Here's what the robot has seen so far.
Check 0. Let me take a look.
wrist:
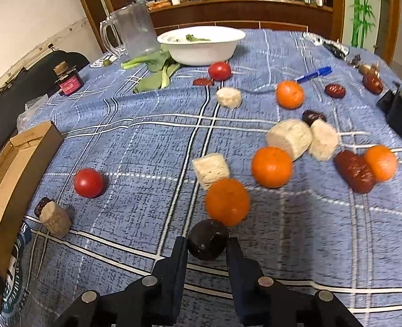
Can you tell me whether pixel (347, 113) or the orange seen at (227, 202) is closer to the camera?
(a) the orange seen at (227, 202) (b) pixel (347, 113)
a
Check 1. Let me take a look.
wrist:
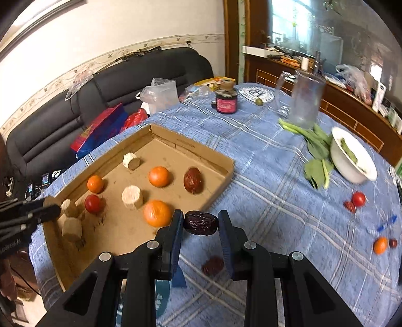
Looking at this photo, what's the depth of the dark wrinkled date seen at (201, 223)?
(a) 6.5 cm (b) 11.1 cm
b
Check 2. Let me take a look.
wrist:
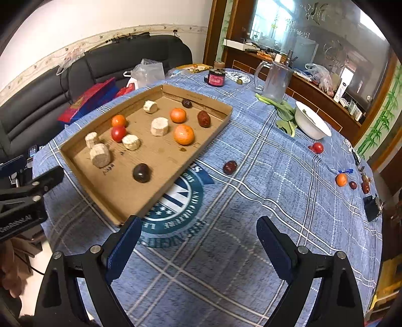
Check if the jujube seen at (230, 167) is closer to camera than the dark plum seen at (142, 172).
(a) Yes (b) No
b
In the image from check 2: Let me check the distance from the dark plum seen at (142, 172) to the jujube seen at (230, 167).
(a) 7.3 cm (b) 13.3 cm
b
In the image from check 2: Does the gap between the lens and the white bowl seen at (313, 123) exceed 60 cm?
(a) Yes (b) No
b
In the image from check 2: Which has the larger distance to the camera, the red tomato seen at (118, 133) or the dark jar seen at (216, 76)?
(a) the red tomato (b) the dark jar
b
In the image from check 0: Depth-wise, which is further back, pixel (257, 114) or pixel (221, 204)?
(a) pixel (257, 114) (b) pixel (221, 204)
a
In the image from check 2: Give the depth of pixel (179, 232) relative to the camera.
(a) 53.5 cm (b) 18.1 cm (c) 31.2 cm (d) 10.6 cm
b
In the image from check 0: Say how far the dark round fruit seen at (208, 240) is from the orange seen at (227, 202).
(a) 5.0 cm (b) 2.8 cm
b
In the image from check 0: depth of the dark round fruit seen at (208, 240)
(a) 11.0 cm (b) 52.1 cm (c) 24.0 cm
a
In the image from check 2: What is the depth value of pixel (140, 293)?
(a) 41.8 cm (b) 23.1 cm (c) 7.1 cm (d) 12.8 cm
d
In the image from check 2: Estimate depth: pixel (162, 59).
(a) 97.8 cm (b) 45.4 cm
a
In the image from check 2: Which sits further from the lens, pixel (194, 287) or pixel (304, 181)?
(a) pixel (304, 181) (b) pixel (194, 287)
a
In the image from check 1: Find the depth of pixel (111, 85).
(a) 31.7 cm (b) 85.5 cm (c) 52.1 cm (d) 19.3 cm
b
